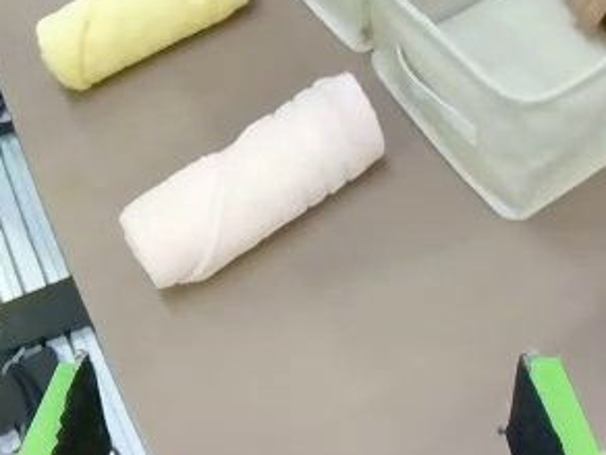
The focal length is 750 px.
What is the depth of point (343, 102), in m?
0.587
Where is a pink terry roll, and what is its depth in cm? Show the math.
Pixel: (229, 200)
Opposite edges: (140, 259), (371, 108)
Apparent size = sqrt((371 - 140)^2 + (259 - 108)^2) = 276 px
Actual size: about 21.2 cm
Depth = focal length * actual size / apparent size = 750 * 21.2 / 276 = 57.6 cm
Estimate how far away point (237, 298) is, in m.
0.596
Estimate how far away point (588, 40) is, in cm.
65.8
